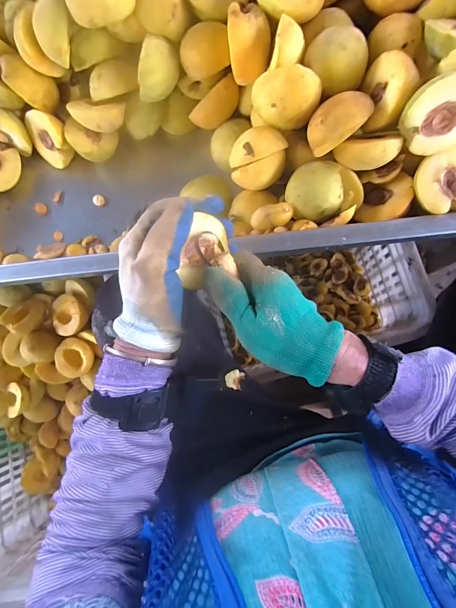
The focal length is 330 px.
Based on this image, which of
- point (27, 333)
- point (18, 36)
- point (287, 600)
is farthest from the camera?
point (27, 333)

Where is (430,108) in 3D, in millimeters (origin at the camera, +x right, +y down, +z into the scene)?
(175, -169, 284)

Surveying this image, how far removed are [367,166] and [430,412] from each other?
232 millimetres

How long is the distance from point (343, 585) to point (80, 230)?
450 mm

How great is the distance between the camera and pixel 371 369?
237mm

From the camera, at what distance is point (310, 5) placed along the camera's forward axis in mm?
325

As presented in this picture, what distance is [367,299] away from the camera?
684 mm

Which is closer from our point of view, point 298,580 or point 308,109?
point 298,580

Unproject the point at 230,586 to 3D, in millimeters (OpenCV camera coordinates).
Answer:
(2, 163, 188)

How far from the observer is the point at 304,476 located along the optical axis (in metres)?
0.253

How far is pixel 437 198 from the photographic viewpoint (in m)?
0.321

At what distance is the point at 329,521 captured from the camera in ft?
0.689

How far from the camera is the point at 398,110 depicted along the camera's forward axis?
0.300 m

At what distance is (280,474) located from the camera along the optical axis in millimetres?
265

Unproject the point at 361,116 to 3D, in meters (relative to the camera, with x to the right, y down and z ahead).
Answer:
(0.122, -0.172, 0.301)

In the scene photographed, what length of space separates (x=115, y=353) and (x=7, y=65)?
1.273 ft

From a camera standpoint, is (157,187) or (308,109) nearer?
(308,109)

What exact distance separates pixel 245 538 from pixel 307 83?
37.7 centimetres

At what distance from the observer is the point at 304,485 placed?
0.243m

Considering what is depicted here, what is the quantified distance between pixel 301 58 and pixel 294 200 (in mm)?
135

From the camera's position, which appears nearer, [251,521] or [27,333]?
[251,521]

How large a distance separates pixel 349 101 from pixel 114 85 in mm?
265

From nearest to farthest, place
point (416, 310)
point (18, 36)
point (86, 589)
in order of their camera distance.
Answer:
1. point (86, 589)
2. point (18, 36)
3. point (416, 310)
